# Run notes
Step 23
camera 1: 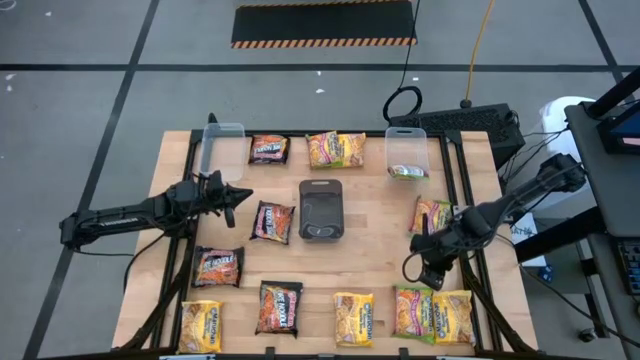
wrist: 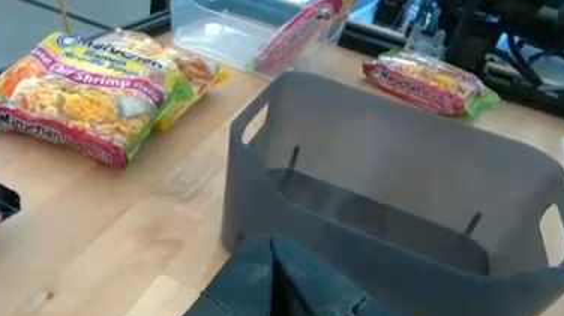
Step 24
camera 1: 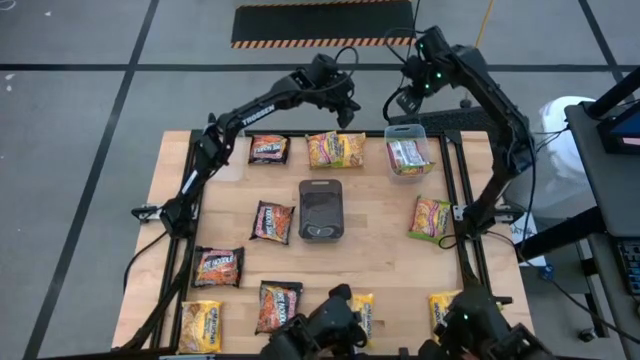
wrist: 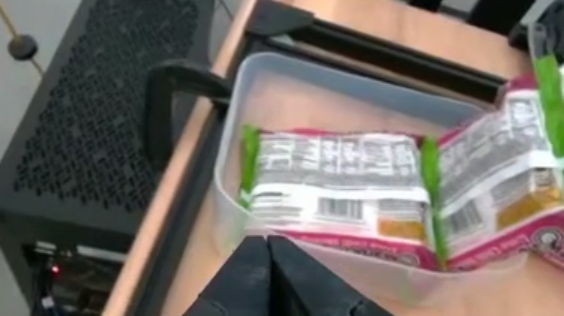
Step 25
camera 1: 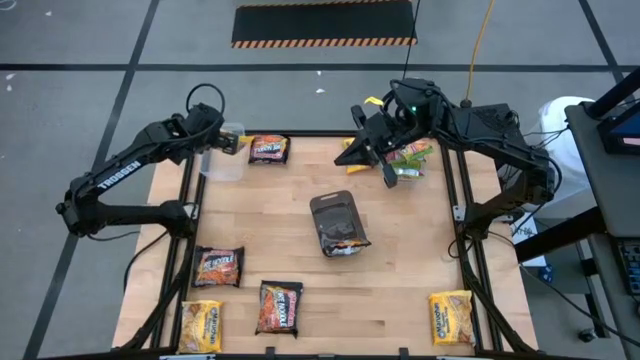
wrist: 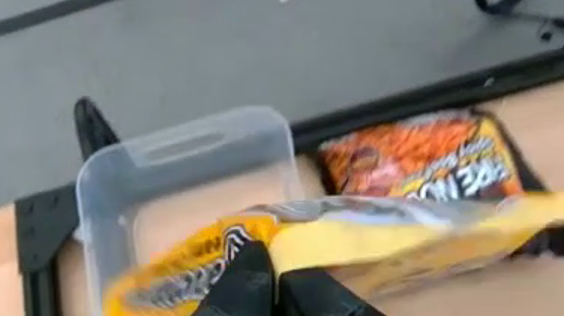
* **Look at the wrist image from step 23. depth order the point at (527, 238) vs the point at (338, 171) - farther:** point at (338, 171)
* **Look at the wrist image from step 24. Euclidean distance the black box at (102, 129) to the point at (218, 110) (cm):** 38
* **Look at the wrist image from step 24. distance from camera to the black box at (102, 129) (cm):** 71
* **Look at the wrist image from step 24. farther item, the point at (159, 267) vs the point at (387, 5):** point at (387, 5)
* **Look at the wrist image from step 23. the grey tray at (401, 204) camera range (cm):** 39
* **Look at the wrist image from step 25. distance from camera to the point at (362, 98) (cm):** 138
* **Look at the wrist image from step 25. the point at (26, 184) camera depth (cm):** 131
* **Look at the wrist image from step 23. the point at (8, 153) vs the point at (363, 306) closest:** point at (363, 306)
